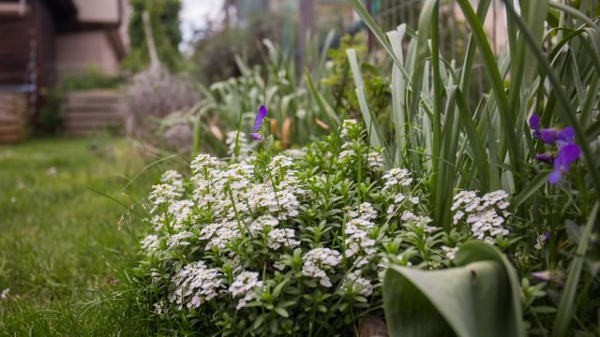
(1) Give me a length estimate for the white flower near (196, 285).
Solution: 0.055 m
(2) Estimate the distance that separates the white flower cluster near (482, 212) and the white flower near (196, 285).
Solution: 0.275 m
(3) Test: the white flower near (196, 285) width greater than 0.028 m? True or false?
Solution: true
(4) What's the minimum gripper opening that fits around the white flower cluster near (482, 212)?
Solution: 0.057 m
